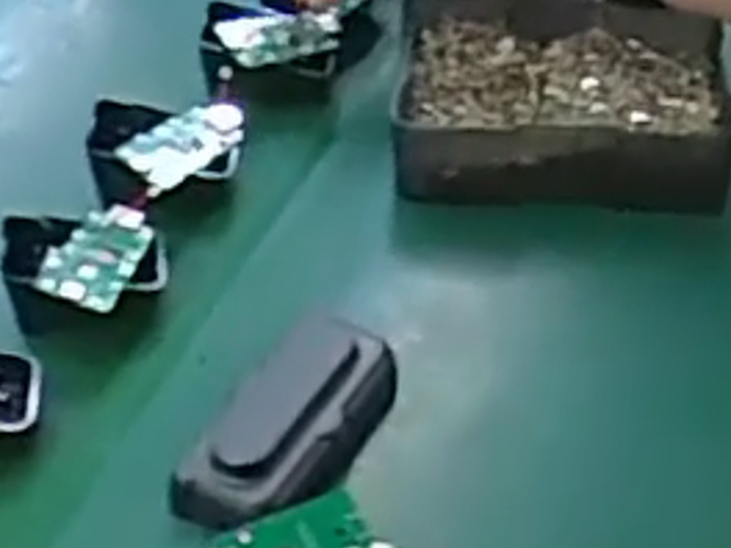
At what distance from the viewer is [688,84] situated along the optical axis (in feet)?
2.49

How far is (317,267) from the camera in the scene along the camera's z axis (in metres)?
0.71

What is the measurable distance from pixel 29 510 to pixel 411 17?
31.7 centimetres

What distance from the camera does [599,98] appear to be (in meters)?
0.75

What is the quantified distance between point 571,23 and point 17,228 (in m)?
0.30

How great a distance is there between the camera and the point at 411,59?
2.573 feet

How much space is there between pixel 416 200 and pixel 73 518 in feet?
0.73

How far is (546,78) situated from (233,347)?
0.760ft

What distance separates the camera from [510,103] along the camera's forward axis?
776 millimetres

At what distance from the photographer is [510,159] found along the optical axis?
714mm

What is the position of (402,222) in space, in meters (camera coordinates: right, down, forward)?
(0.018, -0.024, 0.730)

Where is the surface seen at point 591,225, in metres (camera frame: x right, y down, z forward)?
(0.108, -0.023, 0.733)

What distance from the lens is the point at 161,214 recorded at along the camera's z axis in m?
0.72

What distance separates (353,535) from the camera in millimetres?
587

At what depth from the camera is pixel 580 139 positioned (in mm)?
711

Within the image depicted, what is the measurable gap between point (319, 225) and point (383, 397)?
137 mm

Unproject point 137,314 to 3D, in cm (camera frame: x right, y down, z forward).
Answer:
(-9.9, 1.8, 67.8)
